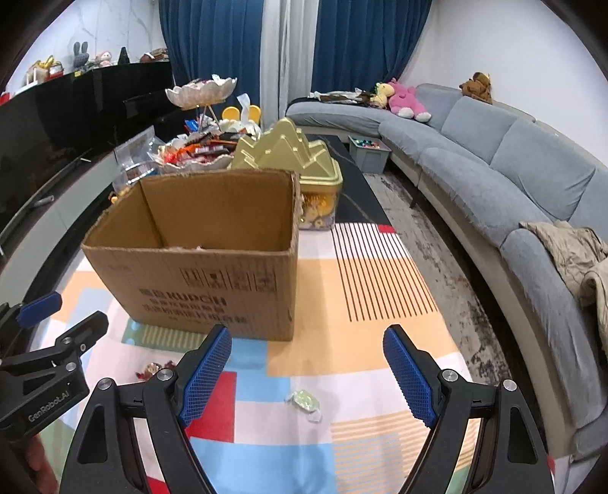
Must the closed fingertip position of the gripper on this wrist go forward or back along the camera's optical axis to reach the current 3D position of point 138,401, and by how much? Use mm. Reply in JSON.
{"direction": "back", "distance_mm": 73}

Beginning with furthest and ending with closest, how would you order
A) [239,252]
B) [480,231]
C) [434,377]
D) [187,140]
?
[480,231] → [187,140] → [239,252] → [434,377]

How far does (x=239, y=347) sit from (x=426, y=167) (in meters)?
1.176

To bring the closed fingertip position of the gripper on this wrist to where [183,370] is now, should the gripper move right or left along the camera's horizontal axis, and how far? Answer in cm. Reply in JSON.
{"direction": "left", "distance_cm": 4.9}

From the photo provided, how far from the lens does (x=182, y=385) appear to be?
0.221 ft

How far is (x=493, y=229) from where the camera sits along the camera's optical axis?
24.35 inches

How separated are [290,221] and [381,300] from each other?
17.2cm

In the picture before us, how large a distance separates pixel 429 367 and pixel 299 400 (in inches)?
7.09

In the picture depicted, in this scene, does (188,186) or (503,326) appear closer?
(188,186)

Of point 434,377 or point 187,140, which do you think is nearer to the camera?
point 434,377

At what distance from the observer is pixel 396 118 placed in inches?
62.59

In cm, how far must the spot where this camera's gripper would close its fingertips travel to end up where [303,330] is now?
16.6

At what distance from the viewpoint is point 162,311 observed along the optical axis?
23.3cm

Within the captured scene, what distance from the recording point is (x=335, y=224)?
0.450 meters

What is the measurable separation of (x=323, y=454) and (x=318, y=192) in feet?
1.193

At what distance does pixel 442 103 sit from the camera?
1.525 m

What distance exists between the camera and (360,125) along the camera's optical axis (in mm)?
1602

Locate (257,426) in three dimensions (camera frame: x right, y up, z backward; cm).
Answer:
(-5.3, -17.2, -19.7)

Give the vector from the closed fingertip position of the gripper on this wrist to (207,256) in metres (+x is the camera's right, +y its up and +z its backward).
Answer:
(-0.078, 0.040, -0.040)

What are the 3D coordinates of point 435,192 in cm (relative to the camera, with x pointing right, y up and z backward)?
(64.7, 34.8, -102.5)

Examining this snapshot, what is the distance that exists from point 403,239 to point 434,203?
0.266 metres

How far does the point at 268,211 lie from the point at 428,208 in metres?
1.322

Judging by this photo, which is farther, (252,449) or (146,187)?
(146,187)

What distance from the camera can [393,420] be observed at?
0.203 metres

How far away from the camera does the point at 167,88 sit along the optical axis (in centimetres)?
173.8

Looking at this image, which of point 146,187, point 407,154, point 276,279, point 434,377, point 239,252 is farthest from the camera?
point 407,154

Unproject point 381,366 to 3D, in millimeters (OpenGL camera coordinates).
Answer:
(90, -126, -254)
